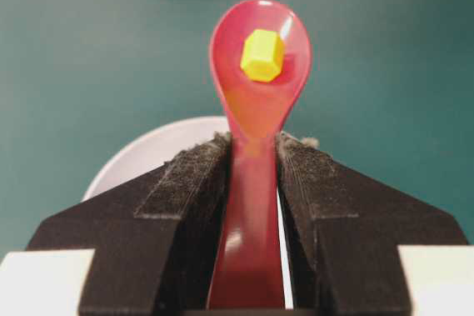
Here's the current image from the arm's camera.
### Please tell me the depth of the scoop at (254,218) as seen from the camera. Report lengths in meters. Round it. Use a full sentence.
The distance from the camera to the scoop at (254,218) is 0.13 m.

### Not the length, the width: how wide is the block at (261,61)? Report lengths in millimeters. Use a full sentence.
In reality, the block at (261,61) is 14 mm wide.

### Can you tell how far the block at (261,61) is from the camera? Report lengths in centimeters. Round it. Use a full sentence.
From the viewpoint of this photo, the block at (261,61) is 18 cm away.

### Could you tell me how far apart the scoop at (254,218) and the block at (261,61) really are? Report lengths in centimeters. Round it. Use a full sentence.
A straight line from the scoop at (254,218) to the block at (261,61) would be 7 cm long.

